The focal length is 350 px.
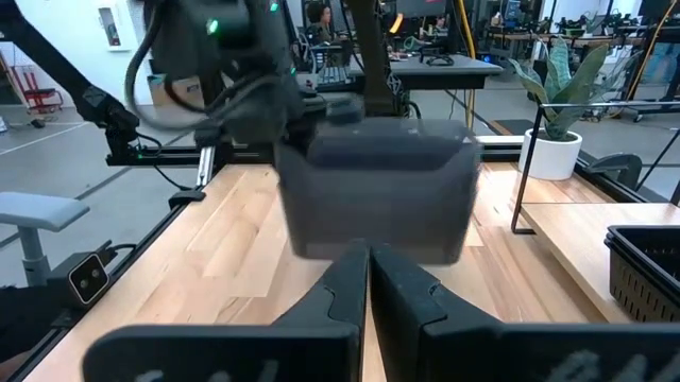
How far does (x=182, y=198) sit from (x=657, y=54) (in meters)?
4.647

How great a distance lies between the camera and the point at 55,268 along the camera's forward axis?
364mm

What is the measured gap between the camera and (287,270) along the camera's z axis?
0.432m

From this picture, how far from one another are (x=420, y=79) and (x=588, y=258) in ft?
2.559

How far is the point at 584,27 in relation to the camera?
3.698 metres

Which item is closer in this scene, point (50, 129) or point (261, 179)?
point (261, 179)

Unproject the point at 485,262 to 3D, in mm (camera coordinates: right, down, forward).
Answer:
(183, 88, 432)

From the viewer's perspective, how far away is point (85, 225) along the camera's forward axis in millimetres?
2014

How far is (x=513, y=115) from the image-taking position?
136.42 inches

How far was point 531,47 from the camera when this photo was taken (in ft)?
13.909

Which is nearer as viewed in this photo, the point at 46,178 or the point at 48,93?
the point at 46,178

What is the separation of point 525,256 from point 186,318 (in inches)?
16.17

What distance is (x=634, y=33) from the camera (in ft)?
11.090

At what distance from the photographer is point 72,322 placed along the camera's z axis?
35.6cm

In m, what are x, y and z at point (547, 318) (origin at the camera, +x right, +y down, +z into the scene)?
(0.212, 0.129, 0.348)

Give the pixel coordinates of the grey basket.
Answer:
(378, 202)

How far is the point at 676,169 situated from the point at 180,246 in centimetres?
328.9

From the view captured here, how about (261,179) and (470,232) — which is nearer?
(470,232)
